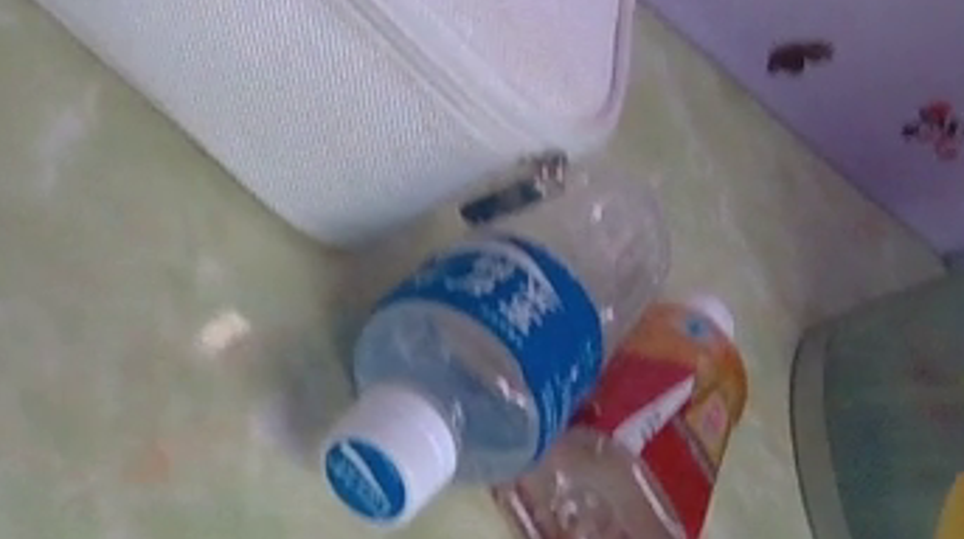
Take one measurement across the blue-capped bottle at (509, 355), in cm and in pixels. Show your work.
Actual size ≈ 5.9 cm
Opposite edges: (412, 275), (574, 410)
Apparent size = √((574 − 412)² + (410 − 275)²) = 211 px
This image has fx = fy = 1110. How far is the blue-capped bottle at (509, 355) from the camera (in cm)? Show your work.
Distance from the camera = focal length × actual size ÷ apparent size = 1110 × 5.9 ÷ 211 = 31.0 cm
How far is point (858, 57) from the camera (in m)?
0.689
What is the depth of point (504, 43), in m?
0.295
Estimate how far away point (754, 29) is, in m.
0.672
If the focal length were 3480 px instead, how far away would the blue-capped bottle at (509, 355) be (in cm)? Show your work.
Distance from the camera = focal length × actual size ÷ apparent size = 3480 × 5.9 ÷ 211 = 97.3 cm
